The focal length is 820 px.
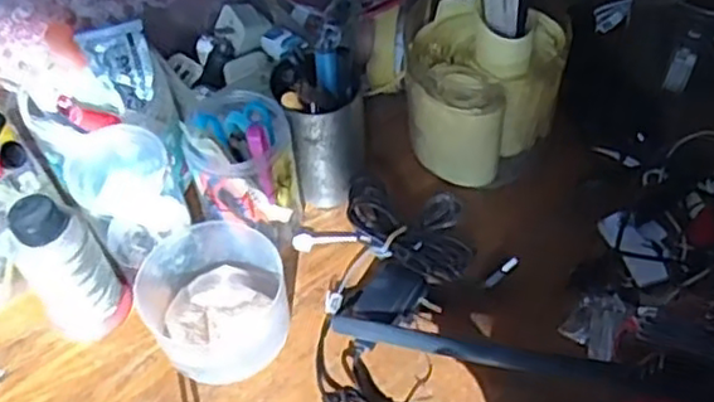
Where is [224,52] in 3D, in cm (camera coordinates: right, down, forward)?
(-10.4, -11.9, 66.1)

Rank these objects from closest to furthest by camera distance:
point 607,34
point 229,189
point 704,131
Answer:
point 229,189, point 704,131, point 607,34

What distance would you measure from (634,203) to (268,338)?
1.001ft

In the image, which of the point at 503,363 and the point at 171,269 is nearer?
the point at 503,363

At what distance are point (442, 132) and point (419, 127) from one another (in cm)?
2.7

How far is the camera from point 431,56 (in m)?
0.63

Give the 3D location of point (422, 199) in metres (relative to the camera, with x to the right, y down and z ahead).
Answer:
(0.053, -0.001, 0.653)

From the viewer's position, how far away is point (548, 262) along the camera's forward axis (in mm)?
604

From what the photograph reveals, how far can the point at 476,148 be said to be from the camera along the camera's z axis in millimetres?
629

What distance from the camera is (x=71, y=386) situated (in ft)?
1.95

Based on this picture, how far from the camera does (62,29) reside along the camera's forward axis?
1.963ft

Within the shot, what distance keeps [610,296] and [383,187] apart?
0.19 meters

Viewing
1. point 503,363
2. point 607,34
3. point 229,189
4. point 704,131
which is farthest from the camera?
point 607,34

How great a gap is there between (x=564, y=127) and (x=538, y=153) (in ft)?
0.12

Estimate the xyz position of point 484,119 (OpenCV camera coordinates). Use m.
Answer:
(0.095, -0.061, 0.601)

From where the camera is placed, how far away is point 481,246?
2.017 ft

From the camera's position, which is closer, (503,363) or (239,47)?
(503,363)

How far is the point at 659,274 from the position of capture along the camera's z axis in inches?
23.23

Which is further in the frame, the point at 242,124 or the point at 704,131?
the point at 704,131

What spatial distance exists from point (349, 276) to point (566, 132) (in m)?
0.23

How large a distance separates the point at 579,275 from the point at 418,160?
0.17 metres

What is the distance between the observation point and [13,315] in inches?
25.29

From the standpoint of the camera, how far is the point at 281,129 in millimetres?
596
